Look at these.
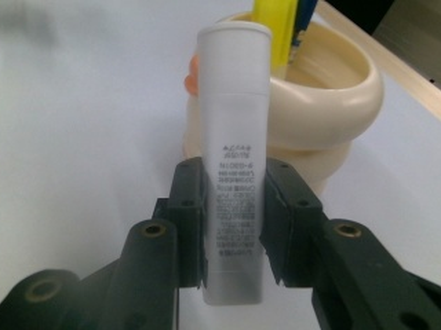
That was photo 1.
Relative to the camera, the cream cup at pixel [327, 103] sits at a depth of 13.4 cm.
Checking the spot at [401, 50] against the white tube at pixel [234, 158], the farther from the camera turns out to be the spot at [401, 50].
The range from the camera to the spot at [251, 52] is 7.9 cm.
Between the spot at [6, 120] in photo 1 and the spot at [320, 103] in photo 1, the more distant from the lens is the spot at [6, 120] in photo 1.
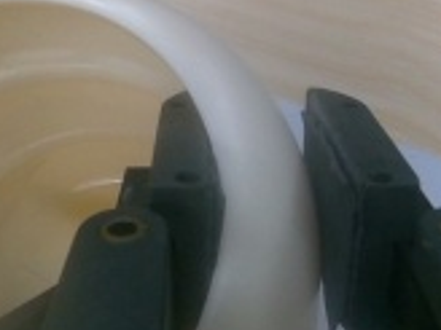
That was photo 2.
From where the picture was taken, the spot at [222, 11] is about 25.6 cm away.
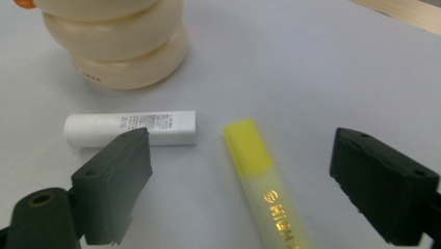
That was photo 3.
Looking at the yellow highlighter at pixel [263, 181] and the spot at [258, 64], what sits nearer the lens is the yellow highlighter at pixel [263, 181].
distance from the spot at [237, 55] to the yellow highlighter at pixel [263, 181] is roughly 12.6 cm
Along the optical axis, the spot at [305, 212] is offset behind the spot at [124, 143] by 5.7 cm.
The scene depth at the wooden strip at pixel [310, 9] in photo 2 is 25.2 cm.
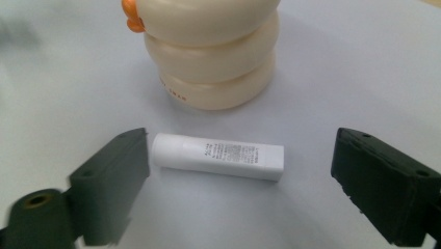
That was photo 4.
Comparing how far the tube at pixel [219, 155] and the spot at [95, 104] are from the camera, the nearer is the tube at pixel [219, 155].
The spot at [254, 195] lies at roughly 15.1 cm from the camera.
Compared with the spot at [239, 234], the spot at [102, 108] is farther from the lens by 6.8 cm.
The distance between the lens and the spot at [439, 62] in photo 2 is 23.4 cm.
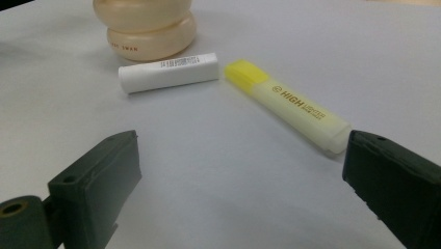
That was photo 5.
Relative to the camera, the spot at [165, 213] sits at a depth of 12.8 cm.
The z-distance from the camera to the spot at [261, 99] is 17.9 cm.
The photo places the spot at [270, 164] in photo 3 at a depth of 15.6 cm.
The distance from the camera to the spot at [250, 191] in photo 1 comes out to 8.0 cm.
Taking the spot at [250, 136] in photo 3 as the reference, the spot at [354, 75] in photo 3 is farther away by 3.7 cm.
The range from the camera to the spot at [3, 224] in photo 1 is 16.4 cm.
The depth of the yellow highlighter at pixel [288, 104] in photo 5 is 16.3 cm.
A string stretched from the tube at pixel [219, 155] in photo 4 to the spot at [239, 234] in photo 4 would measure 5.0 cm.
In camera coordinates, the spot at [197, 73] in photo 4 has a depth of 15.1 cm.
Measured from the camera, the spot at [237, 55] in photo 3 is 21.8 cm away.
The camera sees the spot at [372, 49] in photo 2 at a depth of 24.0 cm.
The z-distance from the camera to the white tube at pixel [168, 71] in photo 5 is 19.7 cm.
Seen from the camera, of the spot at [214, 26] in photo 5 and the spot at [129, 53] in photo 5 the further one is the spot at [214, 26] in photo 5.
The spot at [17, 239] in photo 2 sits 17.3 cm from the camera.
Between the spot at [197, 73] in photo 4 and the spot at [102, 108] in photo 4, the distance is 11.1 cm.
